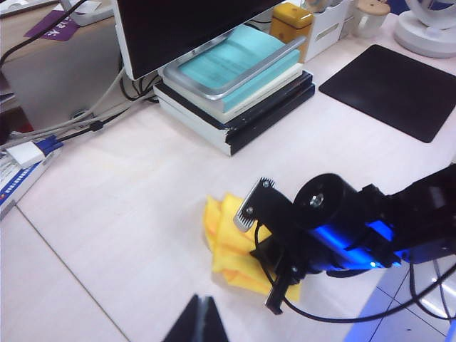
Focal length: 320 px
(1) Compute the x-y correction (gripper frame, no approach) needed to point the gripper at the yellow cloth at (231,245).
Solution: Right: 0.3 cm / down: 24.5 cm.
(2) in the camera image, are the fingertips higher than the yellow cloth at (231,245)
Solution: No.
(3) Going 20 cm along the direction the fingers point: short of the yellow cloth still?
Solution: Yes.
